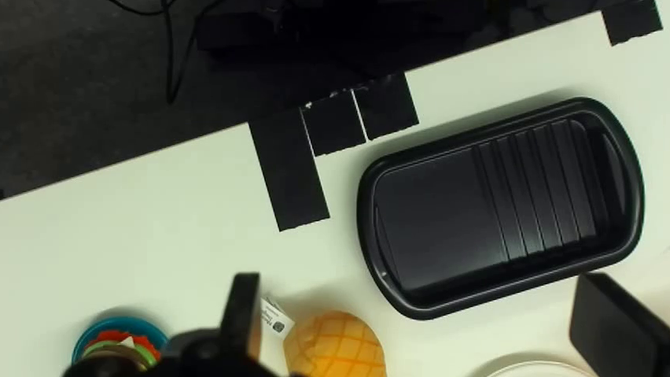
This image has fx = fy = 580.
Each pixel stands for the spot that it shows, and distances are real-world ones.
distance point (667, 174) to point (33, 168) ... 49in
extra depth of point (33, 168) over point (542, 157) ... 30in
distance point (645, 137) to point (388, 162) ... 10in
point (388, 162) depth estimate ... 21in
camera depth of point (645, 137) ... 22in
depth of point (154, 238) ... 21in
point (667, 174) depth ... 22in
